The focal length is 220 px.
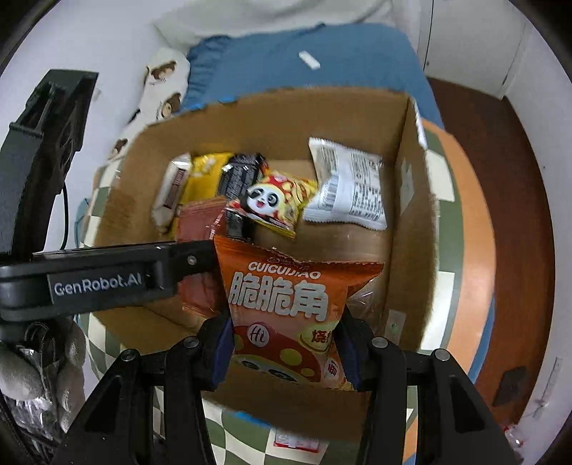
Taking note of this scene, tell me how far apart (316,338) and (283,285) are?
0.092 ft

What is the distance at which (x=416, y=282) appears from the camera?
0.403 feet

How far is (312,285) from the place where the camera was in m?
0.10

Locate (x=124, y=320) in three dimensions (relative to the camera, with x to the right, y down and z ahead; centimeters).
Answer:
(-18.5, 9.1, 19.5)

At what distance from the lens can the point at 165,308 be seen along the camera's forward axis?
0.874ft

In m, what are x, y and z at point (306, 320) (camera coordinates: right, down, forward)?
(0.009, 0.034, 0.091)

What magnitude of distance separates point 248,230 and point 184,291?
102 mm

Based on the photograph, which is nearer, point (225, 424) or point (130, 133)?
point (225, 424)

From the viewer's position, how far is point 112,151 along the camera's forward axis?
2.740 feet

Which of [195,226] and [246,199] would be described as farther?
[246,199]

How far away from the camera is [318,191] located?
199 mm

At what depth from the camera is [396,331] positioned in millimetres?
136

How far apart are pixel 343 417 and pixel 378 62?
1.11 meters

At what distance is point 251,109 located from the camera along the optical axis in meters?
0.19

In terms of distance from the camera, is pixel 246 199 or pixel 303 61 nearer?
pixel 246 199

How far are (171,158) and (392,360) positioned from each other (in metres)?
0.36

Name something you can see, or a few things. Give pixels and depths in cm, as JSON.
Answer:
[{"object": "orange CUICUIJIAO snack bag", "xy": [286, 304], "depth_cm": 9.4}, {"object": "blue cushion", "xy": [304, 61], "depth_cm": 76.3}, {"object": "green-and-white checked cloth", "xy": [443, 286], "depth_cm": 16.5}]

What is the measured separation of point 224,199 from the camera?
141 millimetres
